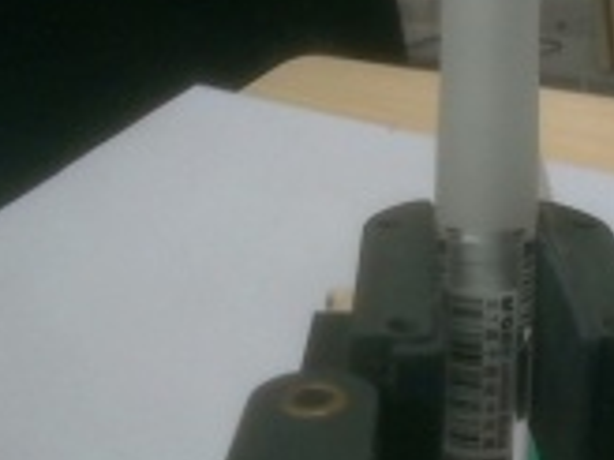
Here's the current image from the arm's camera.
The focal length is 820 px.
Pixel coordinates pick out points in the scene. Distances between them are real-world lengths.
### need distance the spot at pixel x=24, y=136 to the spot at pixel x=567, y=394
The real-world distance between the spot at pixel x=24, y=136 and the spot at pixel x=567, y=394 is approximately 92.3 cm.

### Identify the one closer to the camera: the spot at pixel x=233, y=390 or the spot at pixel x=24, y=136.
Looking at the spot at pixel x=233, y=390 and the spot at pixel x=24, y=136, what sits nearer the lens is the spot at pixel x=233, y=390.

### Range to the spot at pixel x=65, y=458?
From where the picture was taken, the spot at pixel x=65, y=458 is about 33.8 cm away.

### The spot at pixel x=65, y=458 is how far from the spot at pixel x=574, y=24?
The spot at pixel x=65, y=458 lies at a distance from the spot at pixel x=574, y=24 of about 194.3 cm.

